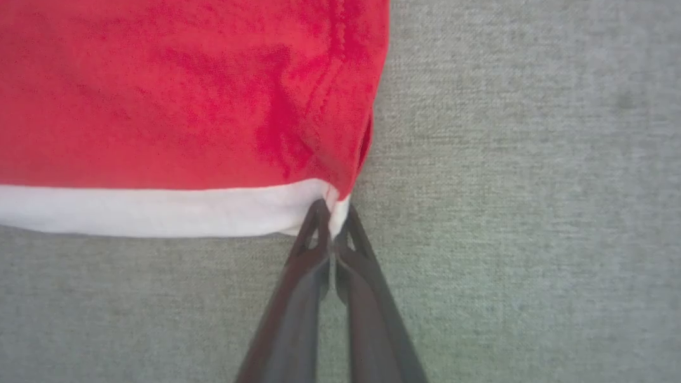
**distance from camera to pixel (195, 11)? (in centimeters)**
8.9

**Report the point-to-point distance between pixel (480, 3) and pixel (65, 305). (in centimeters)**
16.6

**Give me the depth of pixel (483, 181). (in centimeters)**
9.6

**Determine whether pixel (440, 346) is positioned at a distance of less than 21 cm from the camera. Answer yes or no.**
Yes.

**How far off is pixel (65, 305) from whoever took this picture? (in centimeters)**
10.1

**Tell me if pixel (480, 3) is beyond 5 cm from the camera. Answer yes or no.**
Yes.

**What is the direct line distance between pixel (195, 11) and pixel (498, 154)? (in centimeters)**
10.0

**From where this photo was taken, how far away is pixel (514, 204)? (in centimeters)**
9.6

